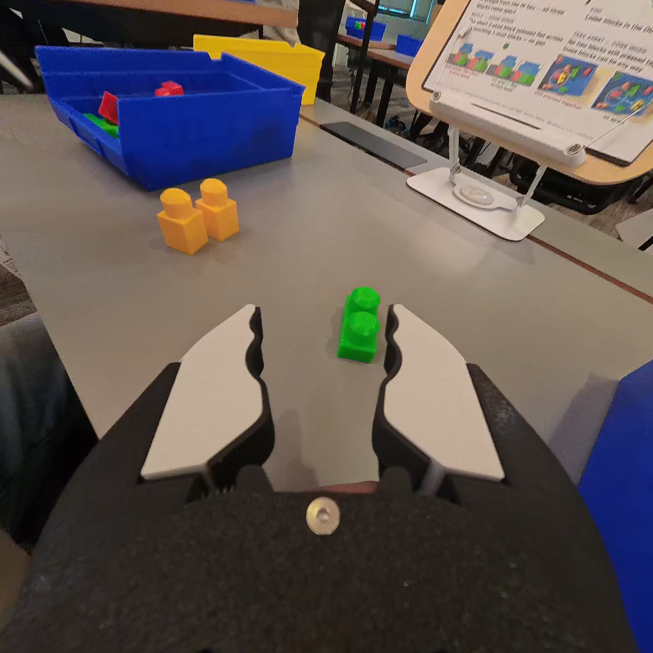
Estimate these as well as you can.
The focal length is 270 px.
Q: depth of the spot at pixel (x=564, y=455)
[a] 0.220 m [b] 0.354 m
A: [a]
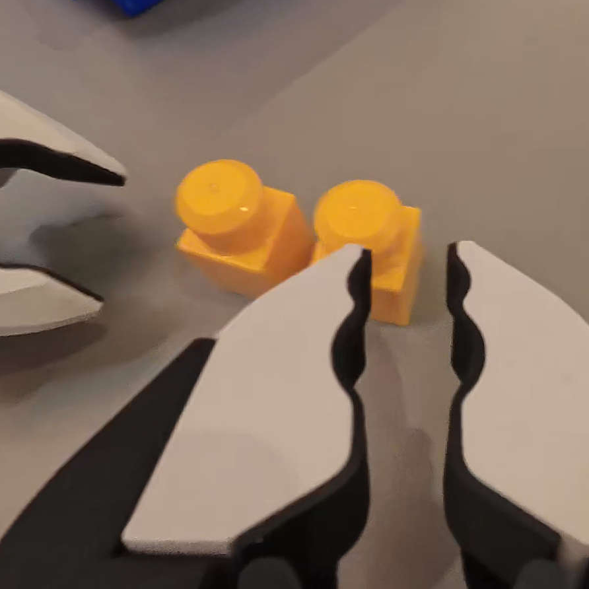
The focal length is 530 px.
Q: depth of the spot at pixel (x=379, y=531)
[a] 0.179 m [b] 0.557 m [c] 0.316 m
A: [a]
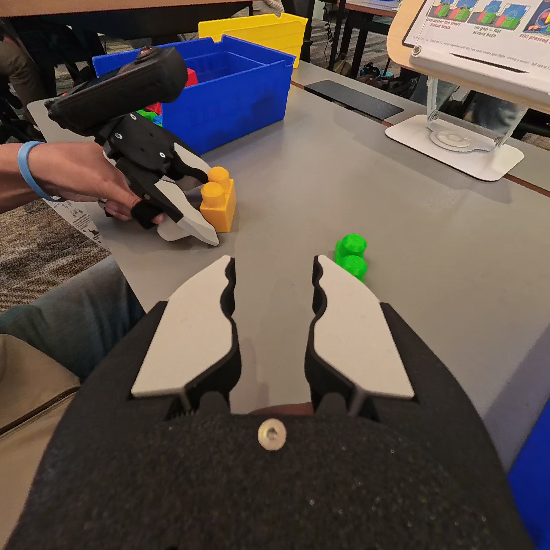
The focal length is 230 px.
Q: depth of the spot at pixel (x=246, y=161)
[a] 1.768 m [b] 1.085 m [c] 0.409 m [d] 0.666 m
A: [c]
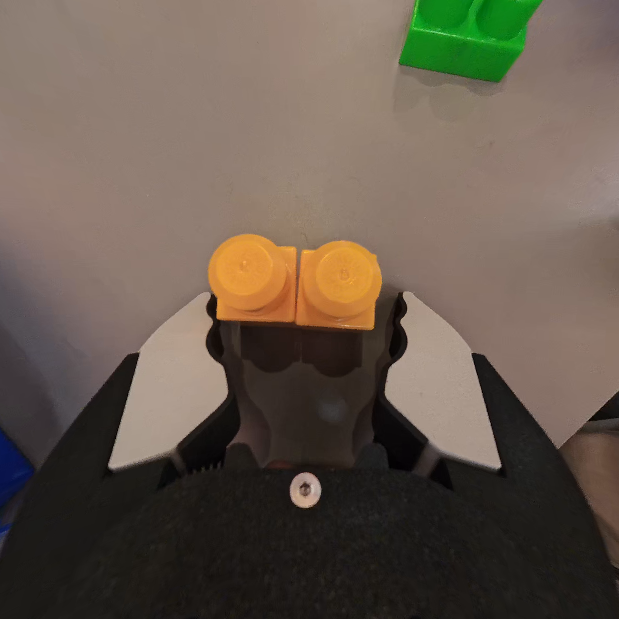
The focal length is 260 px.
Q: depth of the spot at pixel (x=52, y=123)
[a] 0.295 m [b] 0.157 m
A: [b]
